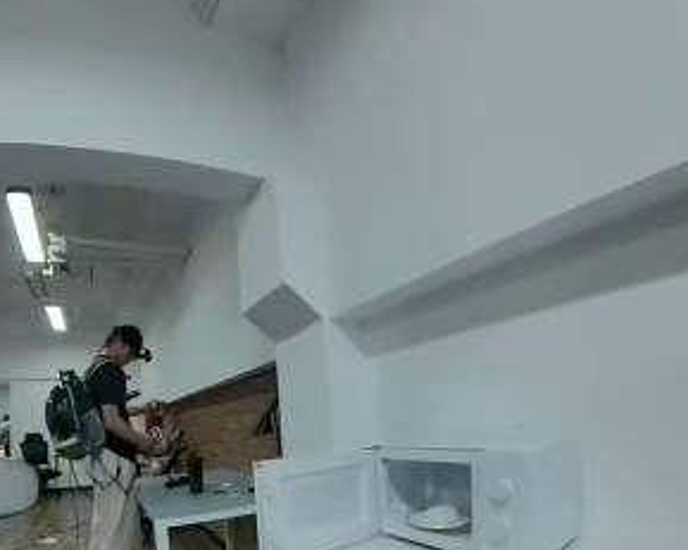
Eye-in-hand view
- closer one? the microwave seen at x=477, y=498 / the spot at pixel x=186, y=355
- the microwave seen at x=477, y=498
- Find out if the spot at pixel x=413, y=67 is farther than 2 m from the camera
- nope
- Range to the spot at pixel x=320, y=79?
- 1.70 m
